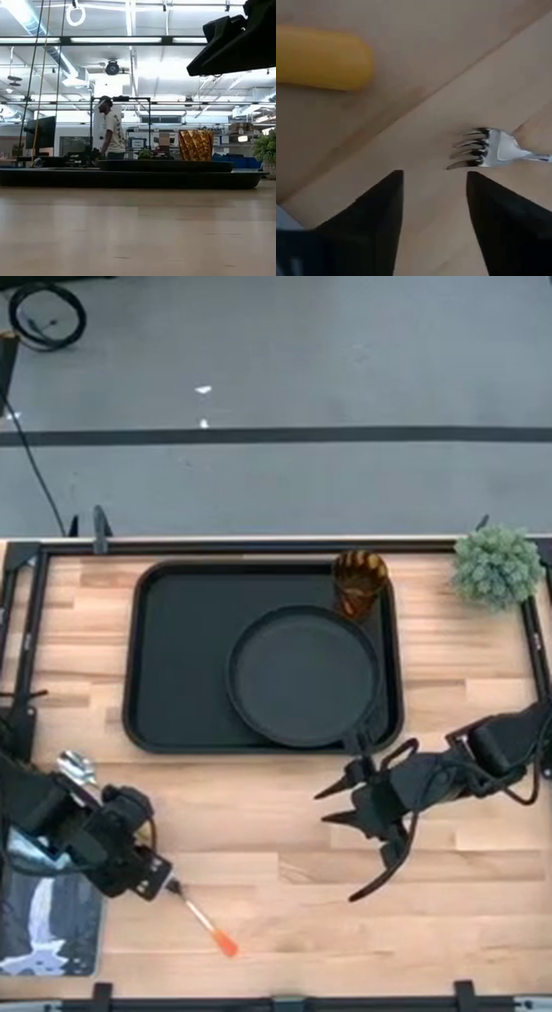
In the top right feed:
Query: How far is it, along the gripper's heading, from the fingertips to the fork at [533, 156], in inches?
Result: About 2.6in
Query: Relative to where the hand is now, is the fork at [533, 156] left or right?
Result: Right
